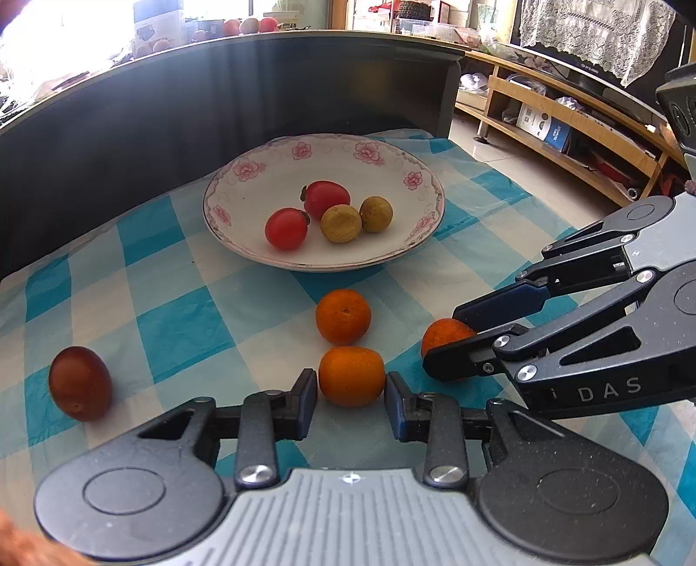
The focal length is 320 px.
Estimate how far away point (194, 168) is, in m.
0.25
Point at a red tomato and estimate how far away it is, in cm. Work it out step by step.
Pixel: (286, 227)
Endpoints: (279, 249), (293, 208)
Apparent size = sqrt((293 - 279)^2 + (249 - 208)^2) = 43 px
Actual size: about 2.8 cm
Distance = focal length * actual size / apparent size = 320 * 2.8 / 43 = 20.8 cm
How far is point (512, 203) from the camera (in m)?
0.28
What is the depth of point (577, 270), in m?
0.12
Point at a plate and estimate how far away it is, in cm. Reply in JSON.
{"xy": [264, 180], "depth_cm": 25.9}
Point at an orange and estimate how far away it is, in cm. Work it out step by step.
Pixel: (351, 372)
Endpoints: (351, 346), (351, 407)
Apparent size = 407 - 346 = 61 px
Actual size: about 2.8 cm
Distance = focal length * actual size / apparent size = 320 * 2.8 / 61 = 14.7 cm
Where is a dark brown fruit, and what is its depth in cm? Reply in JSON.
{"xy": [78, 376], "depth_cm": 11.7}
